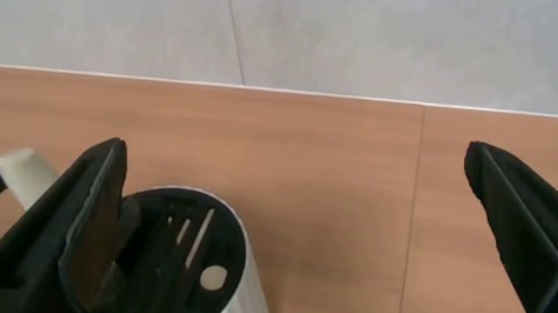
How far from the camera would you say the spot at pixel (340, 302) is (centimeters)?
Its depth is about 52.8 centimeters.
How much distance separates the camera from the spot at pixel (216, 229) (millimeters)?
Looks like 360 millimeters.
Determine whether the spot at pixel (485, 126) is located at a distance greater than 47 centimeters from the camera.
Yep
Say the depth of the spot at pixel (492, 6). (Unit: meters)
The camera is 0.630 meters from the spot at pixel (492, 6).
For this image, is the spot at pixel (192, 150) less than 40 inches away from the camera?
Yep
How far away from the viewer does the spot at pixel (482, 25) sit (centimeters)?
Somewhere near 65.0 centimeters.
